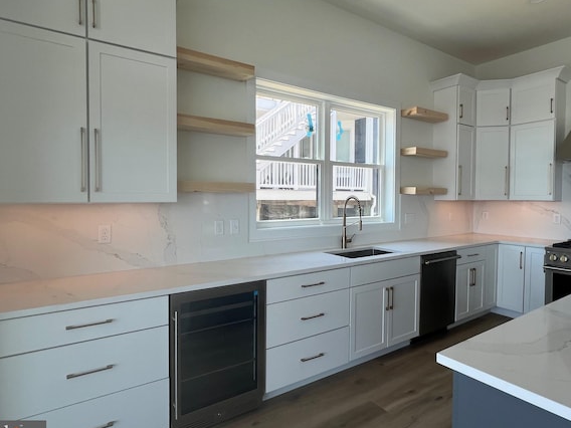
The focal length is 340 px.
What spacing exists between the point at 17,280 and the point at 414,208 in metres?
3.54

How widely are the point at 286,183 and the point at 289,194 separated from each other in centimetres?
10

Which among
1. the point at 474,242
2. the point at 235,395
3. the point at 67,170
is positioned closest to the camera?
the point at 67,170

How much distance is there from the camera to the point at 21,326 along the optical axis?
59.3 inches

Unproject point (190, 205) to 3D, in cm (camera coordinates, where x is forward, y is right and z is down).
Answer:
(244, -67, -6)

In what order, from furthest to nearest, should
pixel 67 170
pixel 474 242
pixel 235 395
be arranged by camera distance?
pixel 474 242 > pixel 235 395 > pixel 67 170

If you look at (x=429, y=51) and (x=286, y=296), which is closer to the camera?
(x=286, y=296)

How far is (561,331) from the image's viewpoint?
1178 mm

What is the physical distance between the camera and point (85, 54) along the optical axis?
176cm

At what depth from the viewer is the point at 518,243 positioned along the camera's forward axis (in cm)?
364

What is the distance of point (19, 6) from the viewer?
5.27 ft

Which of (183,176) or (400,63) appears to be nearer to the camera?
(183,176)

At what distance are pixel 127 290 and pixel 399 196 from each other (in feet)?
9.35

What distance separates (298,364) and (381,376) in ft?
2.46

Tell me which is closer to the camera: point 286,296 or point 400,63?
point 286,296

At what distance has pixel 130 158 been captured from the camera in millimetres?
1924

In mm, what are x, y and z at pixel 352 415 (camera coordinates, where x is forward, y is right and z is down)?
(2185, 420, 1262)

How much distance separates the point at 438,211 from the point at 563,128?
1537mm

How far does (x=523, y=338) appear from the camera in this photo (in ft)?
3.67

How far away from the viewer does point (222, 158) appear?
2.56 meters

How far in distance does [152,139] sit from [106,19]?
0.65m

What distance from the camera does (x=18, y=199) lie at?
166cm

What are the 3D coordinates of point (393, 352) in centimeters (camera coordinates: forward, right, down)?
(303, 95, 121)
